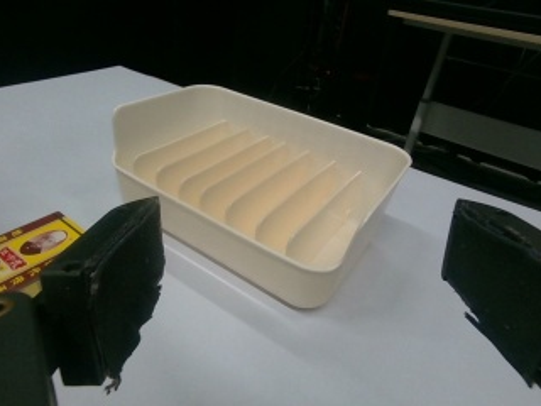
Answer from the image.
> Please tell me the depth of the spot at pixel (x=9, y=158) as seen from the camera. Round it.
40 centimeters.
> From this vantage point, how far off is the spot at pixel (x=78, y=188)? Round it.
37 centimeters.
> Checking: how far is the spot at pixel (x=540, y=379) from my camera right now? Round it.
7 centimeters.
